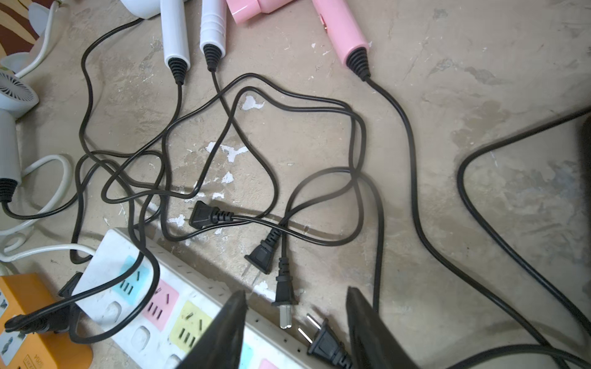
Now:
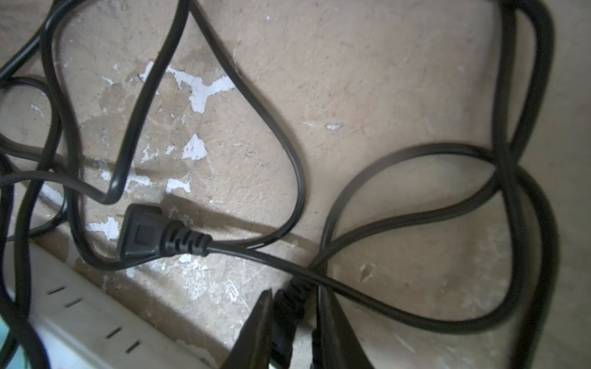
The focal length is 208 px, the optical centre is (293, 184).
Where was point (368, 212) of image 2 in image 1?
[306, 200]
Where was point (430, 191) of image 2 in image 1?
[332, 188]
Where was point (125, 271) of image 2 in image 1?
[184, 242]
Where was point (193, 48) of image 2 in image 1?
[231, 135]
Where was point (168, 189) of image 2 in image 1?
[213, 197]
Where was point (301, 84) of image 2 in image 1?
[276, 148]
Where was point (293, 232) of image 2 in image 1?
[271, 213]
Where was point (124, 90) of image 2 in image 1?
[197, 154]
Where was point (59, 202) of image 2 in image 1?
[155, 209]
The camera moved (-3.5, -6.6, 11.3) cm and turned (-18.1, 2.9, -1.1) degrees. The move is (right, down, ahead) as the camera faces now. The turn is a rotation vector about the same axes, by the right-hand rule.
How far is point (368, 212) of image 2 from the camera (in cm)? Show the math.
In image 1: (306, 200)
Lens distortion: small
Corrected for the turn = (306, 200) rotated by (18.1, -2.9, 1.1) degrees = (296, 133)
Parallax in y = 133 - 212 = -79 px
Pixels from centre = 133 - 184 = -51 px
Depth = (focal length * move down - pixels from centre * move ahead) / parallax = (208 * (-6.6) - (-51) * 11.3) / (-79) = (-1372.8 - (-576.3)) / (-79) = -796.5 / (-79) = 10.1 cm
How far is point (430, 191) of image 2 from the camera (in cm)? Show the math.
In image 1: (332, 188)
Lens distortion: small
Corrected for the turn = (332, 188) rotated by (18.1, -2.9, 1.1) degrees = (323, 121)
Parallax in x = 323 - 430 = -107 px
Pixels from centre = 323 - 293 = 30 px
Depth = (focal length * move right - pixels from centre * move ahead) / parallax = (208 * (-3.5) - 30 * 11.3) / (-107) = (-728 - 339) / (-107) = -1067 / (-107) = 10.0 cm
